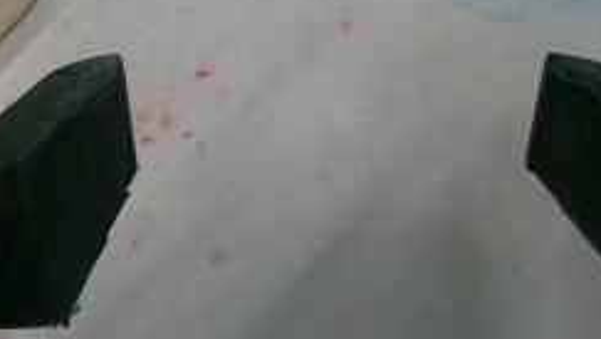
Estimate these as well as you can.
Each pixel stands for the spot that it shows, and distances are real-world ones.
<question>How long would a straight line from the spot at column 270, row 65 to the spot at column 60, row 105 be?</question>
<answer>approx. 3.2 inches</answer>
<question>The spot at column 60, row 105 — depth?</question>
<answer>approx. 3.3 inches</answer>
<question>From where this photo was taken, how far away is the spot at column 584, row 147?</question>
<answer>approx. 3.4 inches</answer>
<question>What's the distance to the spot at column 300, row 68 from the camera position?</question>
<answer>approx. 6.1 inches</answer>
<question>How far is the spot at column 579, row 268 beyond the spot at column 70, row 246 as seen from the camera?</question>
<answer>approx. 1.2 inches</answer>
<question>Please compare the spot at column 293, row 305 and the spot at column 270, row 65 and say which is nearer to the camera.</question>
<answer>the spot at column 293, row 305</answer>
<question>How far is the spot at column 300, row 68 from the spot at column 293, row 305?</question>
<answer>approx. 2.6 inches</answer>
